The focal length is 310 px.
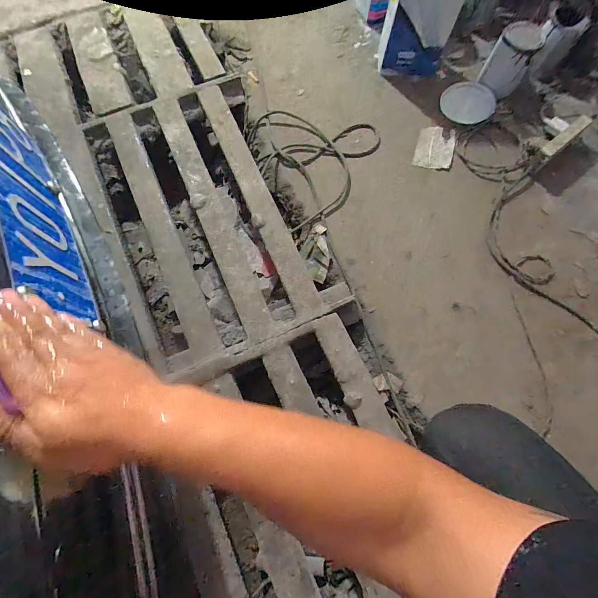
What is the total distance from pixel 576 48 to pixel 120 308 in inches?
50.35

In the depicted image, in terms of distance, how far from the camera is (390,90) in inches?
36.93

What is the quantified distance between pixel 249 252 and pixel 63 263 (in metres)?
0.556

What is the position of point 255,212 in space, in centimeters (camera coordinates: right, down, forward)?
(-10.5, -21.0, 76.8)

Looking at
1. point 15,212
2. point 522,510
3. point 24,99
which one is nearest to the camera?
point 522,510

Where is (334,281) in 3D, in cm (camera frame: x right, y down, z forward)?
(8.8, -4.5, 79.0)

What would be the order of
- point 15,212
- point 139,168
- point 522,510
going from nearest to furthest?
point 522,510 < point 15,212 < point 139,168

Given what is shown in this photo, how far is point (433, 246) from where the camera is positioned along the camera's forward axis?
787 millimetres

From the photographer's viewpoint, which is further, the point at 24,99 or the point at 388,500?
the point at 24,99

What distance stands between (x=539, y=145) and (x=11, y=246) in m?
1.076

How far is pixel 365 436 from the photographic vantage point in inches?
9.25

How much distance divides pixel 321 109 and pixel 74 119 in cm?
70.4

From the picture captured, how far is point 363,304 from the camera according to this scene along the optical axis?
0.748 m

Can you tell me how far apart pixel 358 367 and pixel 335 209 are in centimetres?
41.1

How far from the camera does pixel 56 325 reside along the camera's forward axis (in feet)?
0.880

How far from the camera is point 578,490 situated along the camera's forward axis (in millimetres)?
313

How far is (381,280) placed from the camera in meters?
0.760

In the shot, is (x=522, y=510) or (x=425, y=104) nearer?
(x=522, y=510)

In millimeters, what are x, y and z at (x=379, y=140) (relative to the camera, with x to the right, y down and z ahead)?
(223, -437, 868)

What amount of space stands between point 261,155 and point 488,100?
0.652 meters

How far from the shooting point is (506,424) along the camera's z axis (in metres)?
0.368

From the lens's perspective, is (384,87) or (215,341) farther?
(384,87)

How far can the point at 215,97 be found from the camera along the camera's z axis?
89.4 centimetres
